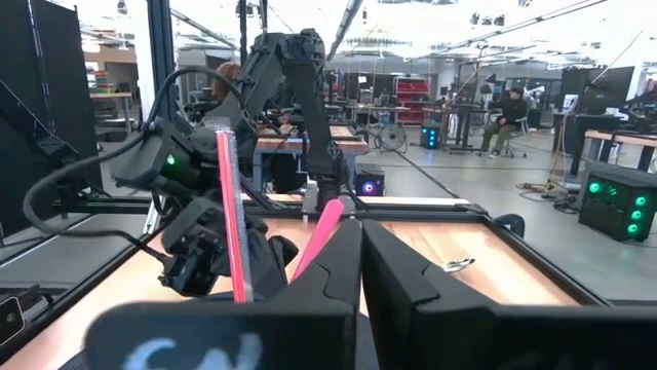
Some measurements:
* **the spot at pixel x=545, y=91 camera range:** 4.23 metres
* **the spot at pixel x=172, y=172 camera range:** 0.33 metres
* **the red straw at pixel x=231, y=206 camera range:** 0.17 metres
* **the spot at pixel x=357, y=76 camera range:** 4.13 metres
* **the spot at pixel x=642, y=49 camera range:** 3.13 metres
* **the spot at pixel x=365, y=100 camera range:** 4.22 metres
